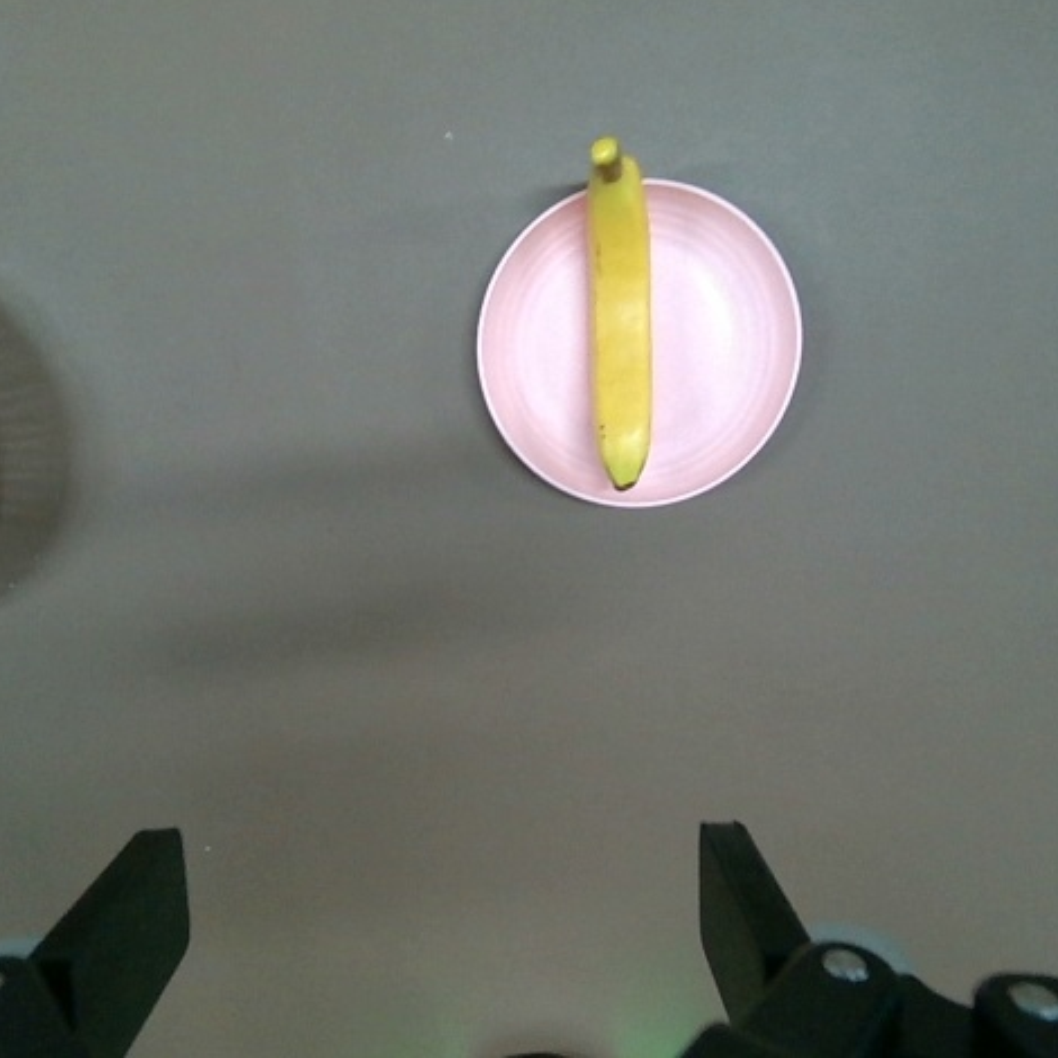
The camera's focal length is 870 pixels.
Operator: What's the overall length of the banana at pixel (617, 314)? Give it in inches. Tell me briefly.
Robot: Estimated 7.7 inches.
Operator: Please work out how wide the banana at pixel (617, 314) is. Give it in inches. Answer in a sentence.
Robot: I'd say 1.3 inches.
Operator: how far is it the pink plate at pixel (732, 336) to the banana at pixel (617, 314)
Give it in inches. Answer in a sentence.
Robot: My estimate is 3.4 inches.
